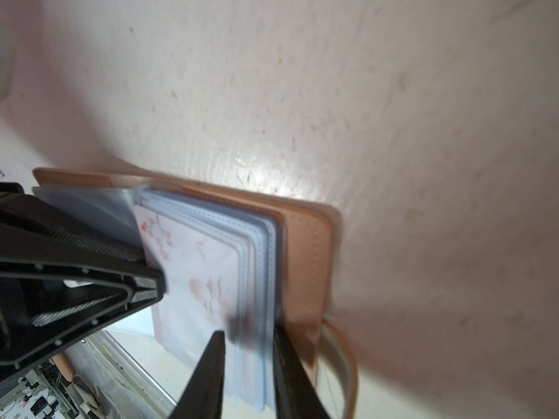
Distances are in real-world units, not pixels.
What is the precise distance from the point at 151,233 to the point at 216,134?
0.058 m

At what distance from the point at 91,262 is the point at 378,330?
0.384 ft

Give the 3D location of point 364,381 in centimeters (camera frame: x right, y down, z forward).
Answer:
(3.1, 6.1, 9.3)

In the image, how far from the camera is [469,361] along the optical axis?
0.238 feet

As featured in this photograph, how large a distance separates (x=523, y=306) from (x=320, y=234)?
1.85 inches

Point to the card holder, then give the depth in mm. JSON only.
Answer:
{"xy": [303, 253], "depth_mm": 79}

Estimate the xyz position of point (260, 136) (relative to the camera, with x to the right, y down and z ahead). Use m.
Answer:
(-0.006, -0.020, 0.068)

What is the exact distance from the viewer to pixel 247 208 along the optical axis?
0.081m

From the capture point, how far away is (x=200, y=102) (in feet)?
0.230

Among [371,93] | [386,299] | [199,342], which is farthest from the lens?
[199,342]

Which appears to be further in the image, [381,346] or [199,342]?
[199,342]

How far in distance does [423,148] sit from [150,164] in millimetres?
94

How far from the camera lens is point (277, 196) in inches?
2.97

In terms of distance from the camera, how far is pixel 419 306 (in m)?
0.072

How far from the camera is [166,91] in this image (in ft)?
0.240

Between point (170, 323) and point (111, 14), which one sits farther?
point (170, 323)

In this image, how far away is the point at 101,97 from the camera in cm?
8.8

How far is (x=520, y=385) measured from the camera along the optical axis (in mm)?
69
